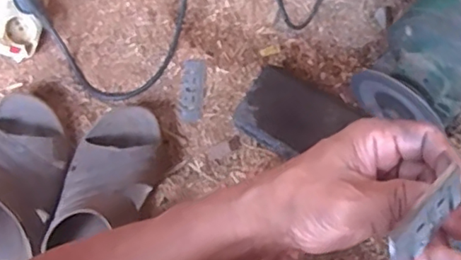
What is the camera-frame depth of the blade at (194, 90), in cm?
75.2
